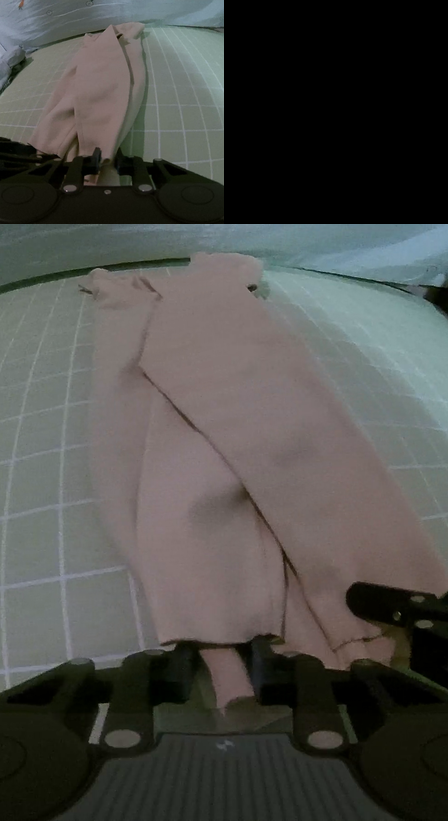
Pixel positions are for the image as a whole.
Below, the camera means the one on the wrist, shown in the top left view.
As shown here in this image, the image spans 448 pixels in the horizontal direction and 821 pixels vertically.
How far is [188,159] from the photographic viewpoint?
13.7 centimetres

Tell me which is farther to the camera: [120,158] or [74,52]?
[74,52]

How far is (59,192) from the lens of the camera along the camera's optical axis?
0.048 m

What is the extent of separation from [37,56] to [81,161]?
2.071ft

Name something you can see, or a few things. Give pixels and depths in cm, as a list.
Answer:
- mat (183, 103): 18.8 cm

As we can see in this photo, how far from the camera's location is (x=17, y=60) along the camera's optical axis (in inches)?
16.95

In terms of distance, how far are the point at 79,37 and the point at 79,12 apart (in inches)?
5.02

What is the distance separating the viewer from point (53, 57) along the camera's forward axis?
1.390 ft

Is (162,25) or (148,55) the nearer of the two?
(148,55)

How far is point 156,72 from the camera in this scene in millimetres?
241

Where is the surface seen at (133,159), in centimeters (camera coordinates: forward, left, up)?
(9.2, -1.7, -3.6)

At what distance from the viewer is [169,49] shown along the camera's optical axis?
0.966 ft

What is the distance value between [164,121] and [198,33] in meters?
0.468

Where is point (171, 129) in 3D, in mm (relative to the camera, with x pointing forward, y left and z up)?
(168, -85, -24)

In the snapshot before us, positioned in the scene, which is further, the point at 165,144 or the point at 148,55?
the point at 148,55

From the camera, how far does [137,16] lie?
38.6 centimetres

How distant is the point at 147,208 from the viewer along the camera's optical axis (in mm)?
40

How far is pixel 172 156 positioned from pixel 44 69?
0.431 meters
